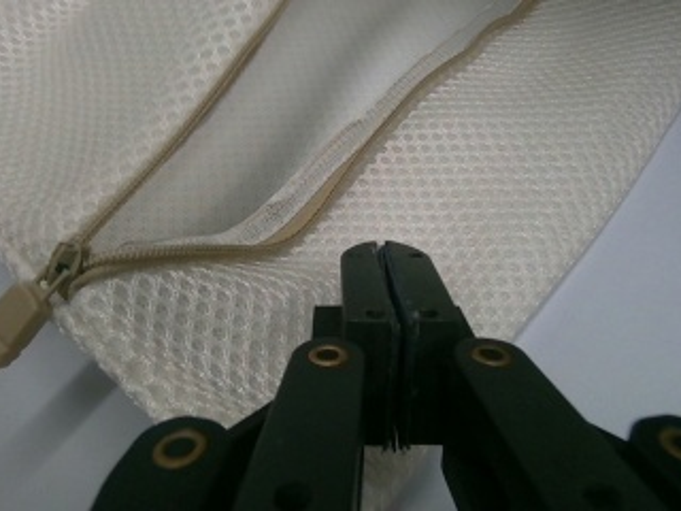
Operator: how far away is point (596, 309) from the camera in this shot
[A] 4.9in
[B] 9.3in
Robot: A
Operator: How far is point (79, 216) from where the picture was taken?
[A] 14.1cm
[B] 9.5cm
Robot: B
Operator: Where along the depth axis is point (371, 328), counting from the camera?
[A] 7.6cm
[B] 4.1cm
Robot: A
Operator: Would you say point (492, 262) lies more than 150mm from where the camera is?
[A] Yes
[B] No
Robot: B
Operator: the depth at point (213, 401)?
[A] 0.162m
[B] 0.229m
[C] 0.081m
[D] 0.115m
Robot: C
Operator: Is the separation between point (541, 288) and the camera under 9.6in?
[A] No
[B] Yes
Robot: B
